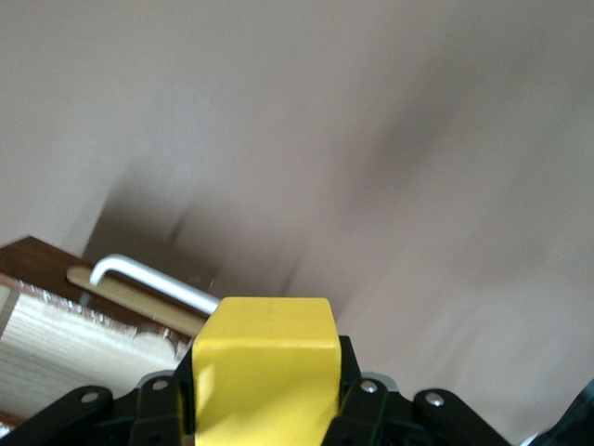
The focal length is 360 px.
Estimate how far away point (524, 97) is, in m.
0.47
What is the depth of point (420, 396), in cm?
10.8
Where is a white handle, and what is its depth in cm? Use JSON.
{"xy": [184, 293], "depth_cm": 35.1}
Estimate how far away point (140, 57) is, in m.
0.42
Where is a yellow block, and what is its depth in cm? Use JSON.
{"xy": [266, 352], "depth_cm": 12.9}
